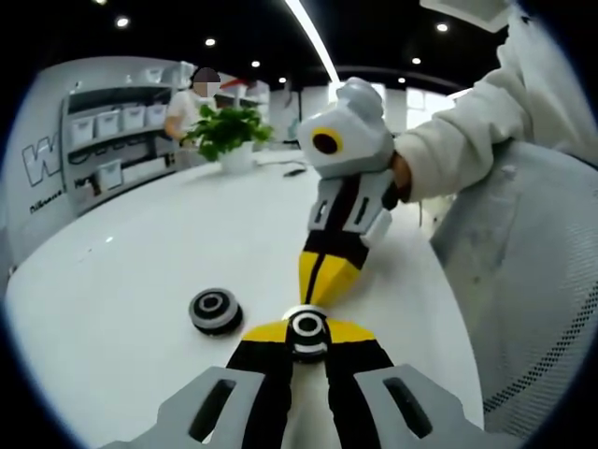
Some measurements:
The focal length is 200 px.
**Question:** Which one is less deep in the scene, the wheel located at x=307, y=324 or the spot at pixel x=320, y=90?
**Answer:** The wheel located at x=307, y=324.

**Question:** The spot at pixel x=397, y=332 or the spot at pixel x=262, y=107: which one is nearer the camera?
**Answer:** The spot at pixel x=397, y=332.

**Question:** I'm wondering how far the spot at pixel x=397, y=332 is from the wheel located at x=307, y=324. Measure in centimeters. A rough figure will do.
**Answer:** 7 centimeters.

